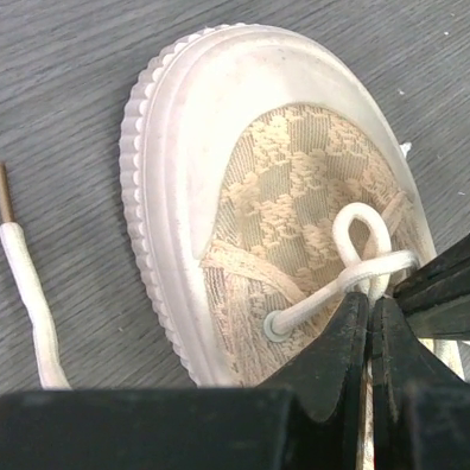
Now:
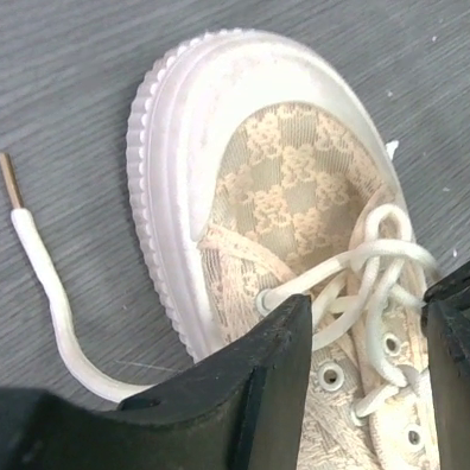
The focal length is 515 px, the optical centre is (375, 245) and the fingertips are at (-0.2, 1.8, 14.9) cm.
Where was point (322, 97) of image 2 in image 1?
[333, 97]
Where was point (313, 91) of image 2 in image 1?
[324, 91]
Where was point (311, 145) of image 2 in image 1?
[322, 150]
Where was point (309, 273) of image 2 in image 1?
[320, 292]
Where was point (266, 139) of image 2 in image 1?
[274, 144]
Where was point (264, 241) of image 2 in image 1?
[271, 256]
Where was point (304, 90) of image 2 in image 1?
[314, 90]
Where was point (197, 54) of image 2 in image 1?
[196, 50]
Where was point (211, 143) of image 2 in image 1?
[214, 149]
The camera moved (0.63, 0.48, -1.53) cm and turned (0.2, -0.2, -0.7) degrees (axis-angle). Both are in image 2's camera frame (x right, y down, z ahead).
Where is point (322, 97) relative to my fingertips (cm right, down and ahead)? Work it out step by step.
In image 1: (333, 97)
Lens distortion: small
Corrected for the turn = (333, 97) rotated by (-0.2, 0.2, 0.7) degrees = (337, 98)
Shift in x = 337 - 322 = 15 px
Pixels from centre = 337 - 375 = -38 px
Depth = (focal length * move right - pixels from centre * move ahead) / shift = (515 * 0.63 - (-38) * (-1.53)) / 15 = (324.45 - 58.14) / 15 = 266.31 / 15 = 17.8 cm
Right of the camera = (x - centre x) * depth / focal length = (322 - 375) * 17.8 / 515 = -1.8 cm
Down from the camera = (y - centre y) * depth / focal length = (97 - 245) * 17.8 / 515 = -5.1 cm
From the fingertips = (right, down, depth) - fingertips = (-1.8, -5.1, 17.8) - (-0.2, 1.8, 14.9) = (-1.6, -6.9, 2.9) cm
Between the fingers? no
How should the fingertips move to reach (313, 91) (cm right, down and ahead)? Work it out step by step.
In image 1: (324, 91)
Lens distortion: small
Corrected for the turn = (324, 91) rotated by (-0.2, 0.2, 0.7) degrees = (328, 92)
Shift in x = 328 - 313 = 15 px
Pixels from centre = 328 - 375 = -47 px
Depth = (focal length * move right - pixels from centre * move ahead) / shift = (515 * 0.63 - (-47) * (-1.53)) / 15 = (324.45 - 71.91) / 15 = 252.54 / 15 = 16.8 cm
Right of the camera = (x - centre x) * depth / focal length = (313 - 375) * 16.8 / 515 = -2.0 cm
Down from the camera = (y - centre y) * depth / focal length = (91 - 245) * 16.8 / 515 = -5.0 cm
From the fingertips = (right, down, depth) - fingertips = (-2.0, -5.0, 16.8) - (-0.2, 1.8, 14.9) = (-1.8, -6.8, 1.9) cm
Between the fingers? no
